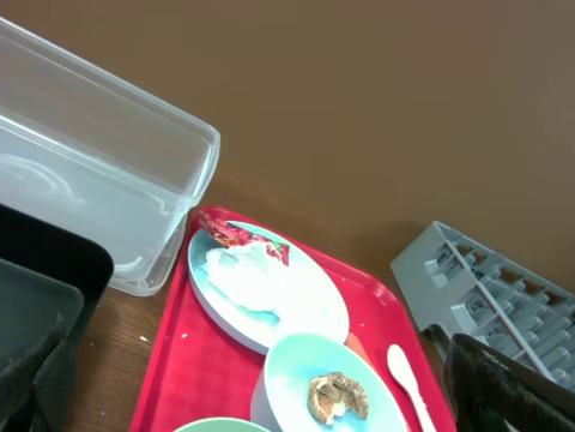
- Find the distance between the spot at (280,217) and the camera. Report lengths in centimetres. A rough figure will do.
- 59 cm.
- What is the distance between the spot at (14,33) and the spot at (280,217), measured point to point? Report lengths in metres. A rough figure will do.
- 0.39 m.
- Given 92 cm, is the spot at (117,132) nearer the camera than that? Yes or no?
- Yes.
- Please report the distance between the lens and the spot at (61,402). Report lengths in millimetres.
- 87 mm.
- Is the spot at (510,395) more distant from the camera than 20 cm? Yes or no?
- No.
